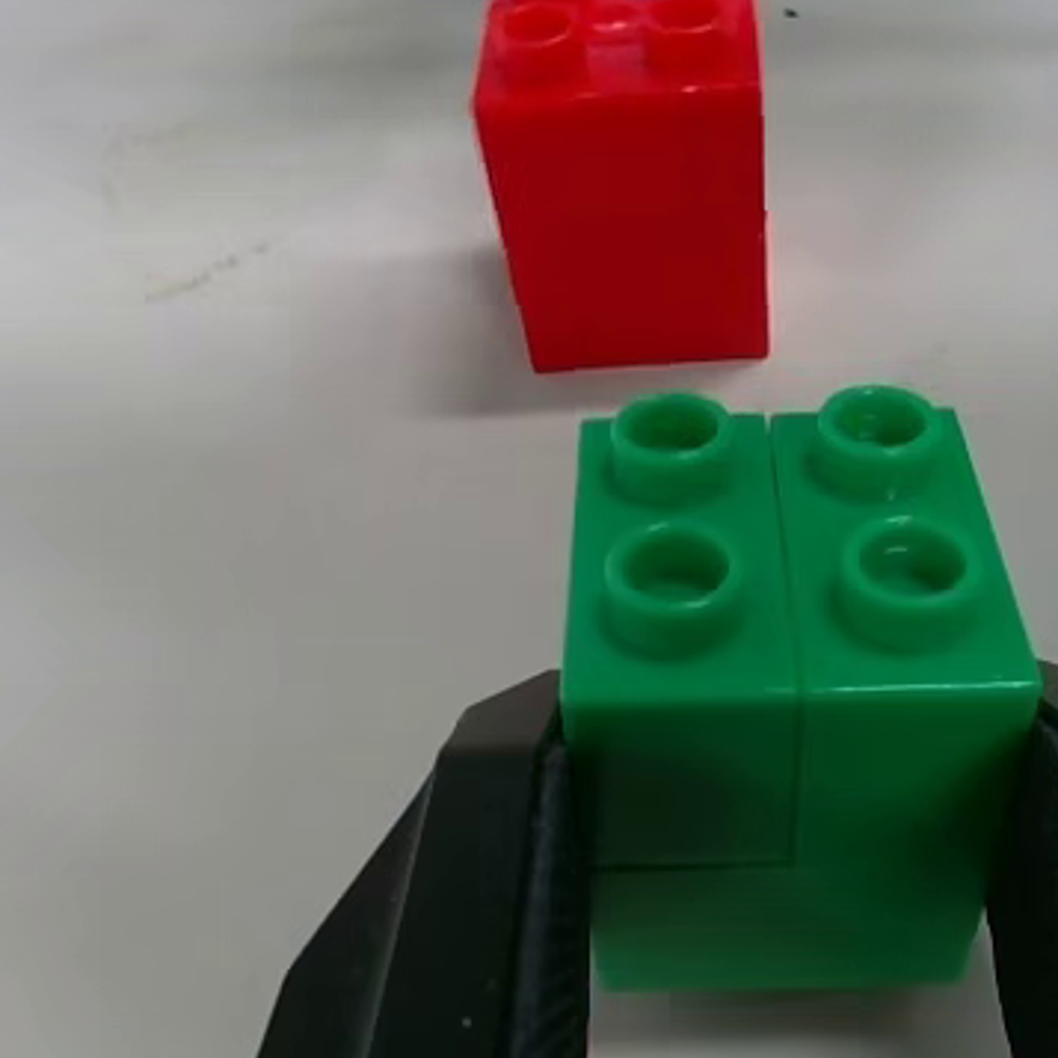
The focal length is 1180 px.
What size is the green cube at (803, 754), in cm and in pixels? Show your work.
True size ≈ 4.6 cm
Opposite edges: (789, 413), (814, 987)
Size in the image = sqrt((814 - 789)^2 + (987 - 413)^2) = 575 px
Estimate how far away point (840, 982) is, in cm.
9.1
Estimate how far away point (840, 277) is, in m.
0.155
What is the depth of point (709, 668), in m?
0.079
